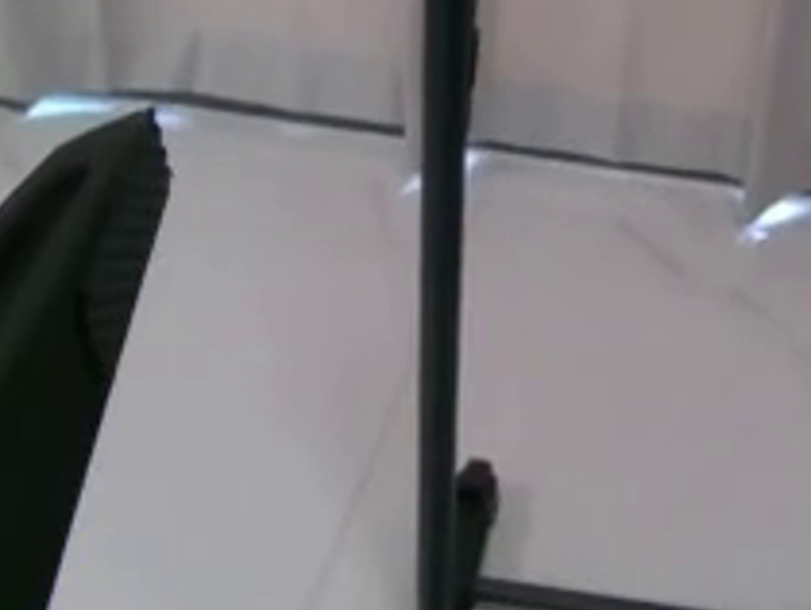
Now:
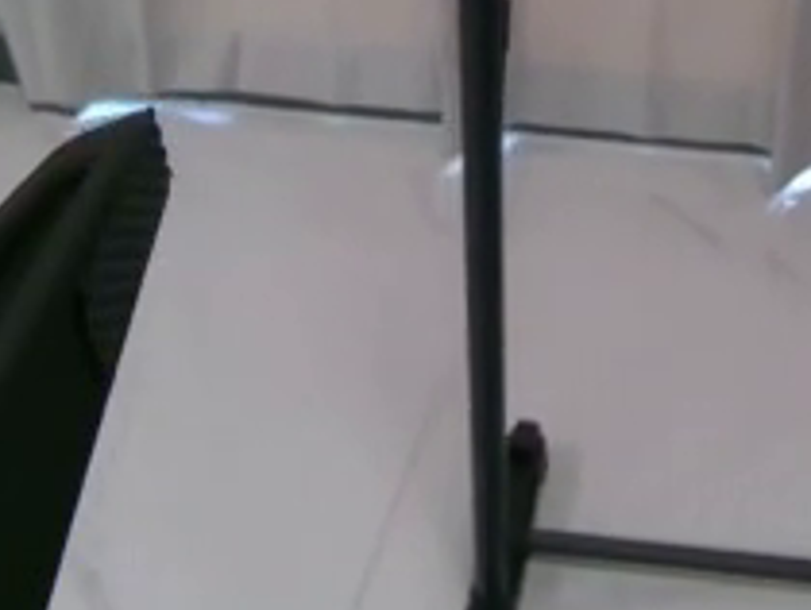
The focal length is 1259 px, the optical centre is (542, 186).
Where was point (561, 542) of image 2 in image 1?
[509, 592]
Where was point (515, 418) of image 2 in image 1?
[466, 457]
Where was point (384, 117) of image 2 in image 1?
[344, 128]
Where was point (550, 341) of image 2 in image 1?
[507, 373]
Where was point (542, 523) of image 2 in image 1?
[490, 570]
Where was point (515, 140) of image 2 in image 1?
[479, 158]
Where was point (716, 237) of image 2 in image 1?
[683, 269]
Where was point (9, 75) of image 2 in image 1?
out of view
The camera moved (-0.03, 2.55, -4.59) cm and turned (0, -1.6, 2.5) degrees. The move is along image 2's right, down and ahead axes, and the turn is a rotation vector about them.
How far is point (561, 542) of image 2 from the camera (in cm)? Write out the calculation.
Same point in image 1: (509, 592)
Lens distortion: small
Corrected for the turn = (509, 592) rotated by (0, 1.6, -2.5) degrees = (562, 592)
Shift in y = 592 - 542 = 50 px
Pixels from centre = 592 - 186 = 406 px
Depth = (focal length * move down - pixels from centre * move ahead) / shift = (1259 * 2.55 - 406 * (-4.59)) / 50 = (3210.45 - (-1863.54)) / 50 = 5073.99 / 50 = 101.5 cm
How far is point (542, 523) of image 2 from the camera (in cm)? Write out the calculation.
Same point in image 1: (490, 570)
Lens distortion: small
Corrected for the turn = (490, 570) rotated by (0, 1.6, -2.5) degrees = (542, 571)
Shift in y = 571 - 523 = 48 px
Pixels from centre = 571 - 186 = 385 px
Depth = (focal length * move down - pixels from centre * move ahead) / shift = (1259 * 2.55 - 385 * (-4.59)) / 48 = (3210.45 - (-1767.15)) / 48 = 4977.6 / 48 = 103.7 cm
